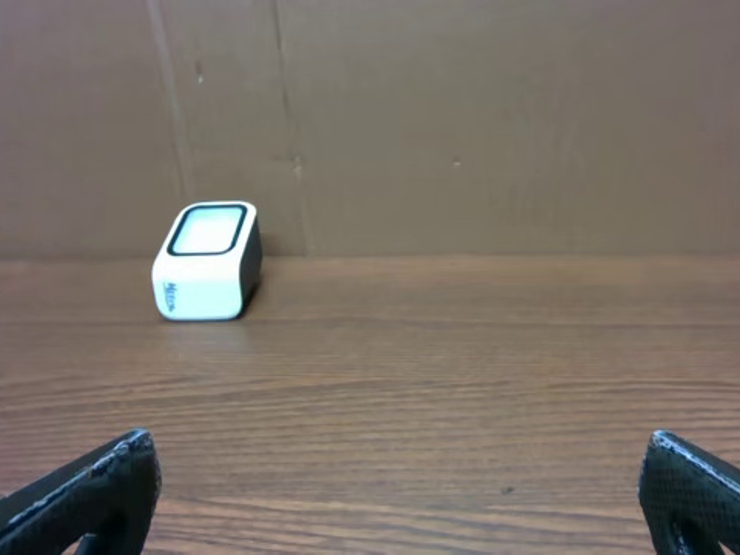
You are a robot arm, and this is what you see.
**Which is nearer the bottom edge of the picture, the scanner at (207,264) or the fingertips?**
the fingertips

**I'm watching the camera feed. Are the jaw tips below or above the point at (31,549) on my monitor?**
above

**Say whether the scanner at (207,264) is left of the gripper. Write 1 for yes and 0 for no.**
1

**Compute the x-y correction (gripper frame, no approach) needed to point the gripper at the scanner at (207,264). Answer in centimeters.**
19.1 left / 12.5 down

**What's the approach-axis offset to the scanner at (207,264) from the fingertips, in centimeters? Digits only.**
38.3

